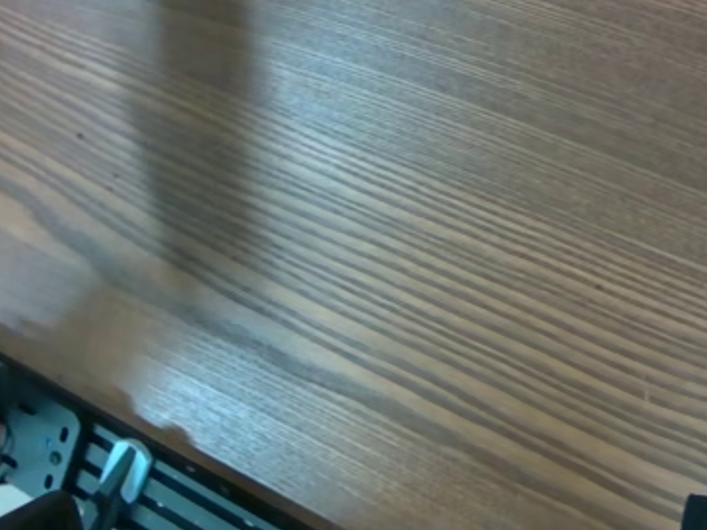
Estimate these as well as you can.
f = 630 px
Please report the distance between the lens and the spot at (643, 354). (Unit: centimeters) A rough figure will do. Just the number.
32
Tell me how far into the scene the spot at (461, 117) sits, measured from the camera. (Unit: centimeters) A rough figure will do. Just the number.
36
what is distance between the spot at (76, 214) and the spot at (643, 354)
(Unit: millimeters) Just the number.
376
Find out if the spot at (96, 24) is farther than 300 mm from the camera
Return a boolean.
True
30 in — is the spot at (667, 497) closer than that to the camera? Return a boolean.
True
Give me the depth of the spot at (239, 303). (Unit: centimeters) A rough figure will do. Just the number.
40
